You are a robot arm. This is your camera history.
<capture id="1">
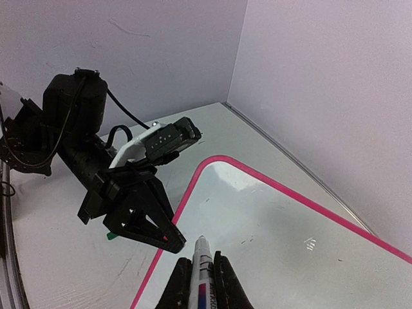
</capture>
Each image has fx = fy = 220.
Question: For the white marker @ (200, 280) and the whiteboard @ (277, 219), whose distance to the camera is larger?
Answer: the whiteboard

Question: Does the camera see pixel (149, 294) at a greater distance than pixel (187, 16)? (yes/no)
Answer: no

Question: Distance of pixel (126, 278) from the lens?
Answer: roughly 31.8 cm

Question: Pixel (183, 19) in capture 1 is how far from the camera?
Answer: roughly 51.2 cm

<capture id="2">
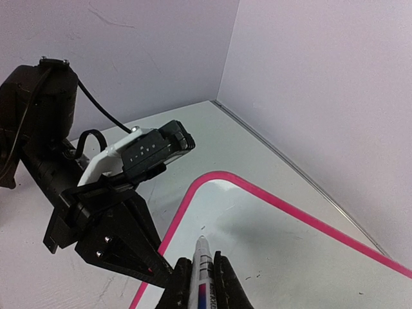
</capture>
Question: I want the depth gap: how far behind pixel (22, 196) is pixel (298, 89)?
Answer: roughly 16.7 cm

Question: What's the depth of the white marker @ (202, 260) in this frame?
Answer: roughly 8.8 cm

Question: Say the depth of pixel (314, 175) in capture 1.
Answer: roughly 58.8 cm

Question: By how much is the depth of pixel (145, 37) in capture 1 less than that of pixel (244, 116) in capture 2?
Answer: 21.5 cm

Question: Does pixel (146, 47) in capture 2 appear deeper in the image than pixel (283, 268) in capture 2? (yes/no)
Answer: yes

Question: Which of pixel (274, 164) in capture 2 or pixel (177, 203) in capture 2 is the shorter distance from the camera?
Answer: pixel (177, 203) in capture 2

